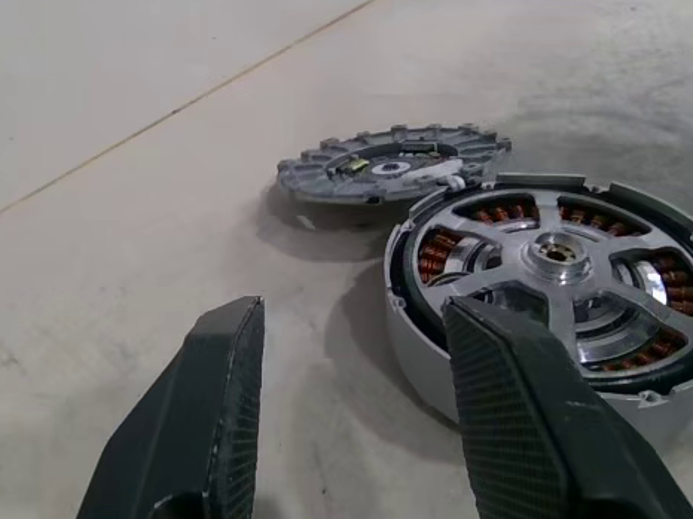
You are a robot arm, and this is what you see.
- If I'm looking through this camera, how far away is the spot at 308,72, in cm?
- Looks like 33.6 cm.
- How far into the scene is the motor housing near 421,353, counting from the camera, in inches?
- It's roughly 6.3 in from the lens.
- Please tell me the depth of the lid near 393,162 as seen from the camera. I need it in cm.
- The camera is 21.7 cm from the lid near 393,162.
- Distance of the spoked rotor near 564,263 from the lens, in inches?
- The depth is 6.4 in.
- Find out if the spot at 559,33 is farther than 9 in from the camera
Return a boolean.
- True
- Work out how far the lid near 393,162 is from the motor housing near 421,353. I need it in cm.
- Around 8.3 cm.
